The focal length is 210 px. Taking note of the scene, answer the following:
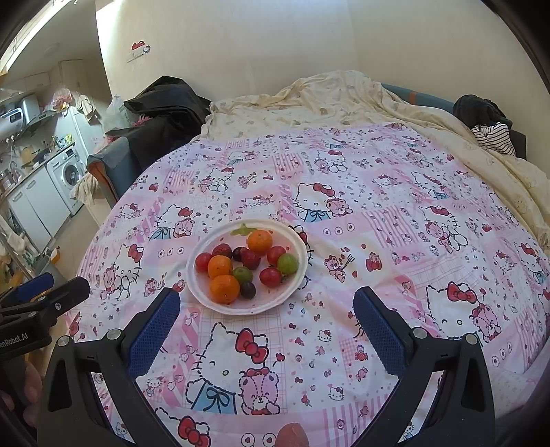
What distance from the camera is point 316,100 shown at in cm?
114.7

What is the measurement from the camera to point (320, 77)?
1.193 meters

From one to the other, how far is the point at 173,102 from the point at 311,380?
1.367 metres

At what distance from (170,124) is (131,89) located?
809 mm

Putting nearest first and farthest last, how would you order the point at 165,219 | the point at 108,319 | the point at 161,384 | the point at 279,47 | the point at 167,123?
the point at 161,384
the point at 108,319
the point at 165,219
the point at 167,123
the point at 279,47

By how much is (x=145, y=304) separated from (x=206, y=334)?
11.9 centimetres

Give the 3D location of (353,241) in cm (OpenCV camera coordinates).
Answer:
(14.5, 2.2, 33.3)

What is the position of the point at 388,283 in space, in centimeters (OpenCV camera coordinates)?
(18.0, 8.1, 26.9)

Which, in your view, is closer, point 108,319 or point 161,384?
point 161,384

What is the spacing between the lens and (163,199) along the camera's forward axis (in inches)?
20.13

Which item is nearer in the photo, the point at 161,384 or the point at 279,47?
the point at 161,384

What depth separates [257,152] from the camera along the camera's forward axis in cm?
68.8

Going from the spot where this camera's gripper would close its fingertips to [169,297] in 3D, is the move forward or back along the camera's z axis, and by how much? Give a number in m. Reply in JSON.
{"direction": "back", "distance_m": 0.030}

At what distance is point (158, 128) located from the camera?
32.56 inches

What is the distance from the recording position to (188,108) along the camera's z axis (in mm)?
1031

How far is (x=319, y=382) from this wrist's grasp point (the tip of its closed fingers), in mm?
155

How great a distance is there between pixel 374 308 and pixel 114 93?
6.662 ft

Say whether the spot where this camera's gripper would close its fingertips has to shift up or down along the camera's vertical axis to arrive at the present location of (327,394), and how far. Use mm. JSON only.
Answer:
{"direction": "down", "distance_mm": 141}

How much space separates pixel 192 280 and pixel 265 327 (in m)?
0.138

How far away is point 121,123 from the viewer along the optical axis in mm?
877

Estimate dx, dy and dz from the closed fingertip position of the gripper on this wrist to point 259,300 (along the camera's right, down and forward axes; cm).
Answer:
(-1.2, 7.0, 17.3)

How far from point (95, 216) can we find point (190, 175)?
660 millimetres

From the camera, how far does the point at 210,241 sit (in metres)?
0.384

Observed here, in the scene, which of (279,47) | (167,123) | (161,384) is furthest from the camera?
(279,47)

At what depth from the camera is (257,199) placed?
0.484 metres

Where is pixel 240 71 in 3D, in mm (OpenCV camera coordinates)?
(-197, -1174, 1261)
